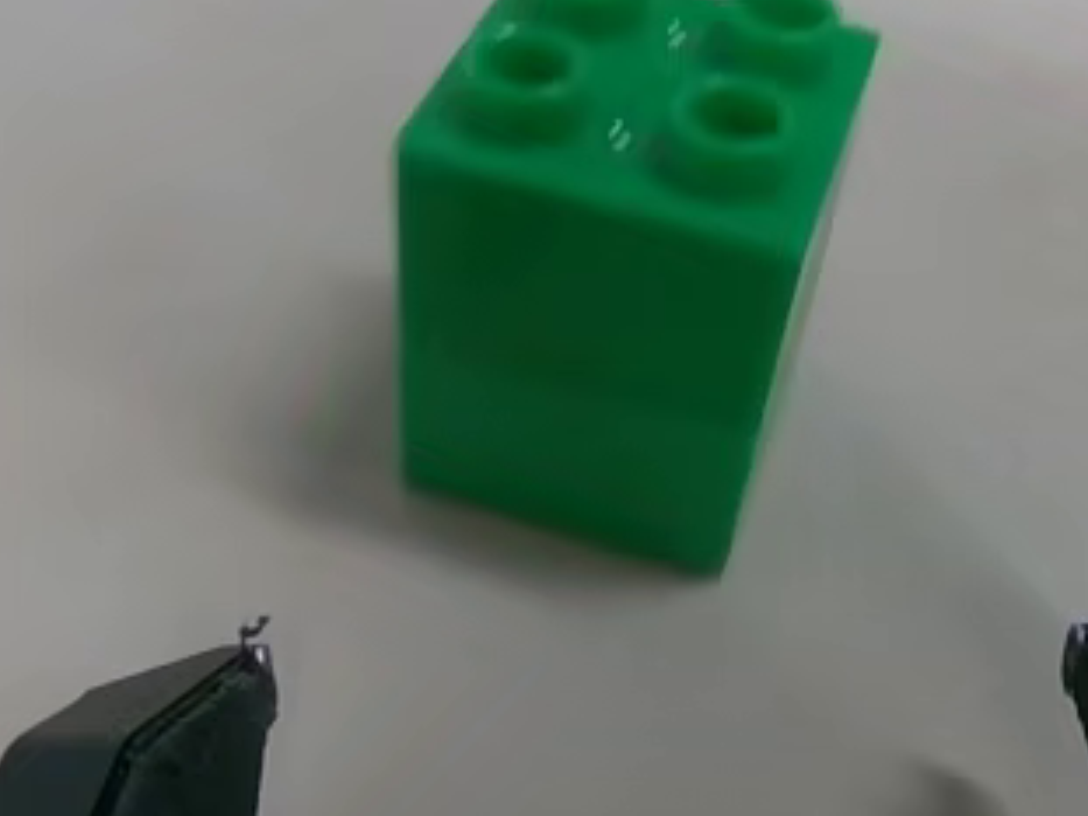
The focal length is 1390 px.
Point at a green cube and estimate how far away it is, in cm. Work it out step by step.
Pixel: (634, 239)
Opposite edges: (396, 176), (803, 294)
Size in pixels = √((803 − 396)² + (294 − 176)²) = 424 px
True size ≈ 3.1 cm
Depth = focal length × true size ÷ size in pixels = 1390 × 3.1 ÷ 424 = 10.2 cm
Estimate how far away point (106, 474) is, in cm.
12.6
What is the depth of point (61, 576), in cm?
11.8
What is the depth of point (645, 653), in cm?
11.8
